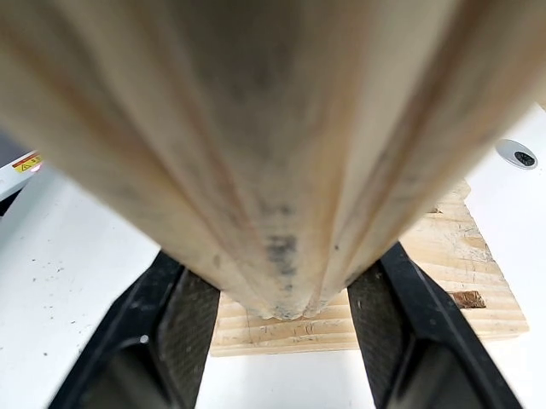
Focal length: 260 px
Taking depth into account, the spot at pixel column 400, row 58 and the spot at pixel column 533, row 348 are 25.4 centimetres apart.
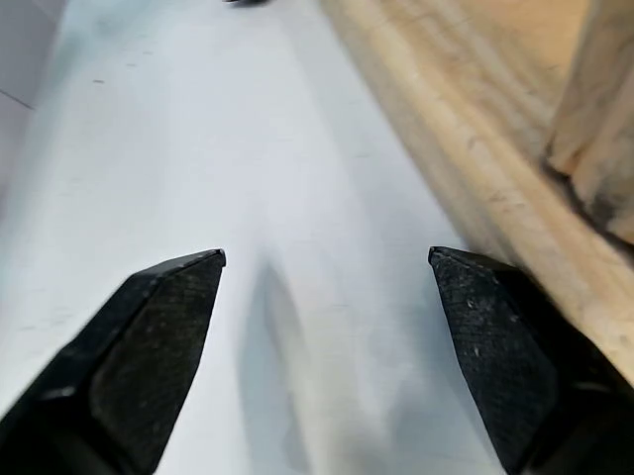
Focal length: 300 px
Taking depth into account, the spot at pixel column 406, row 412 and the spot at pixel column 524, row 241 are 5.6 centimetres apart.
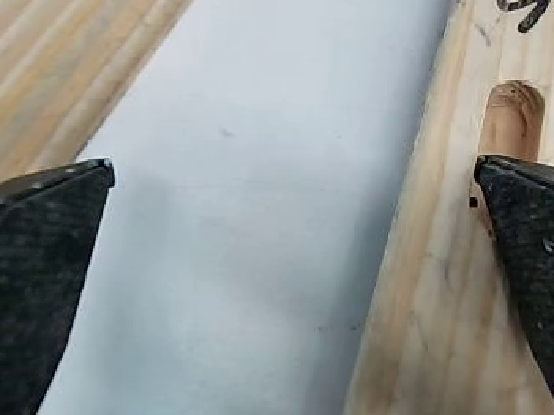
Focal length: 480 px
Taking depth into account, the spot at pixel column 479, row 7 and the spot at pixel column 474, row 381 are 8.3 centimetres apart.
